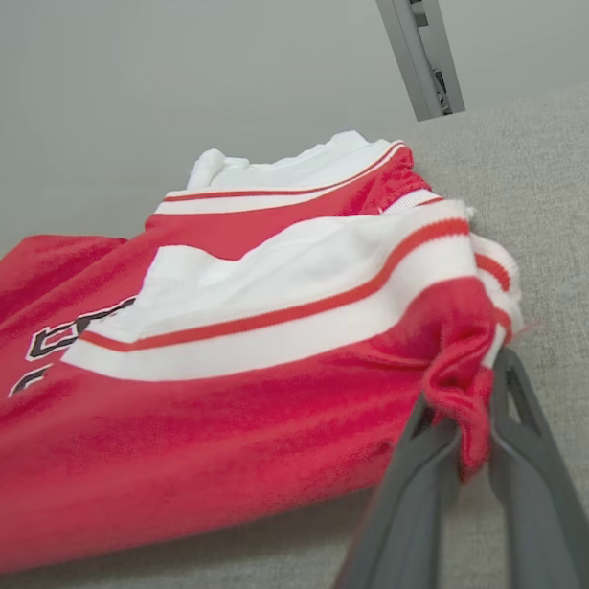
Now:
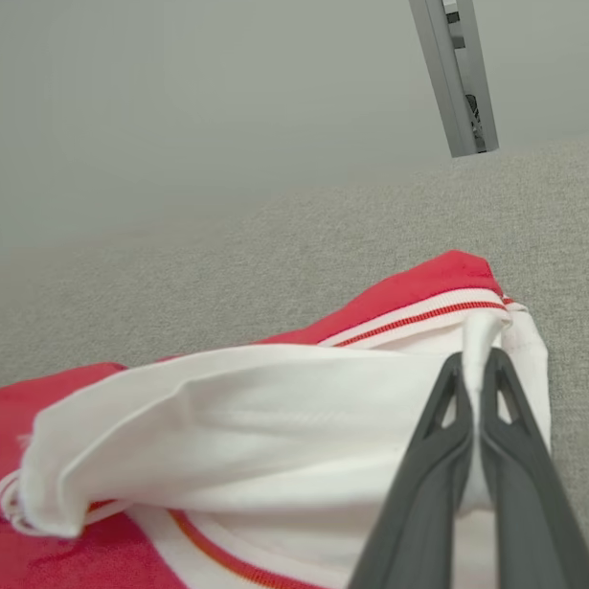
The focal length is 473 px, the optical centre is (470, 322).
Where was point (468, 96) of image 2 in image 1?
[434, 71]
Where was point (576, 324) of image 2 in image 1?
[524, 259]
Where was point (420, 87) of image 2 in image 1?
[384, 60]
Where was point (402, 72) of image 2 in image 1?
[365, 45]
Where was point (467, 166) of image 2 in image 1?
[427, 127]
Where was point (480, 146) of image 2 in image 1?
[448, 118]
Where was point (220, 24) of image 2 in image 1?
[176, 5]
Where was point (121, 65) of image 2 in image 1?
[78, 53]
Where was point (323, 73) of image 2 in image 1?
[284, 50]
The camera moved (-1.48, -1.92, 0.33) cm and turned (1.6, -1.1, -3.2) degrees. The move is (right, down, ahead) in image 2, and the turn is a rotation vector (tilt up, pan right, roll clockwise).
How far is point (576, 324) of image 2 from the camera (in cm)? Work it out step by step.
Match in image 1: (524, 259)
Lens distortion: small
With the camera's turn undone = (524, 259) rotated by (-1.6, 1.1, 3.2) degrees = (536, 276)
Disparity in y = 276 − 324 = -48 px
Pixels from centre = 276 − 322 = -46 px
Depth = (focal length × move down − pixels from centre × move ahead) / disparity = (473 × (-1.92) − (-46) × 0.33) / (-48) = (-908.16 − (-15.18)) / (-48) = -892.98 / (-48) = 18.6 cm
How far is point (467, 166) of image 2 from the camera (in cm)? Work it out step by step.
Match in image 1: (427, 127)
Lens distortion: small
With the camera's turn undone = (427, 127) rotated by (-1.6, 1.1, 3.2) degrees = (447, 141)
Disparity in y = 141 − 166 = -25 px
Pixels from centre = 141 − 322 = -181 px
Depth = (focal length × move down − pixels from centre × move ahead) / disparity = (473 × (-1.92) − (-181) × 0.33) / (-25) = (-908.16 − (-59.73)) / (-25) = -848.43 / (-25) = 33.9 cm
